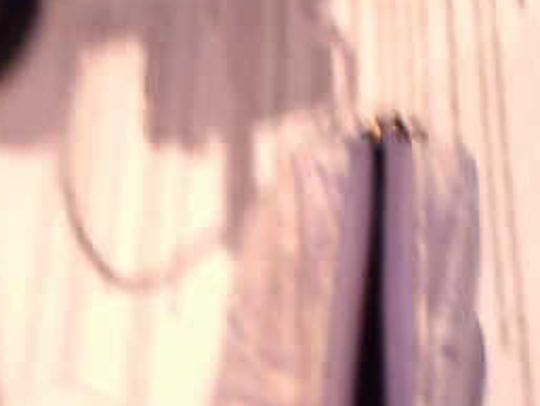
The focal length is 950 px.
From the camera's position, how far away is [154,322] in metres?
0.295

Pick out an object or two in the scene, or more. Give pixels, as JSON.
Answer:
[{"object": "zipper", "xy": [370, 369]}]

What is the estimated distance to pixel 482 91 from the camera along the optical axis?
0.300 meters

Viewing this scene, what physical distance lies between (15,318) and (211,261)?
70 millimetres

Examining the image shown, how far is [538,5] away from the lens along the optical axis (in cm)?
30.9

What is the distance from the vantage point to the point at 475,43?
12.15 inches

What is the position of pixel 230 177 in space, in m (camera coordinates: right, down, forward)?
(-0.013, -0.008, 0.312)

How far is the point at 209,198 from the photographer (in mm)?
311

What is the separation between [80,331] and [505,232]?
13.3 centimetres

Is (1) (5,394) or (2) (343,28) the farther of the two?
(2) (343,28)

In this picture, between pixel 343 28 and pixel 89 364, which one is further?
pixel 343 28

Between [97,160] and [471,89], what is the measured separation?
0.127 metres

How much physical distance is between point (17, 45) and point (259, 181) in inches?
4.91

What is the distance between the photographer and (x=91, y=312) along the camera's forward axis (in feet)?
0.993

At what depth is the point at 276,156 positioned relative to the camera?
311 millimetres

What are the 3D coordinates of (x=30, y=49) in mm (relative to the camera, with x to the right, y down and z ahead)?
(-94, -60, 368)

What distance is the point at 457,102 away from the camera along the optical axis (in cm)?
30.1
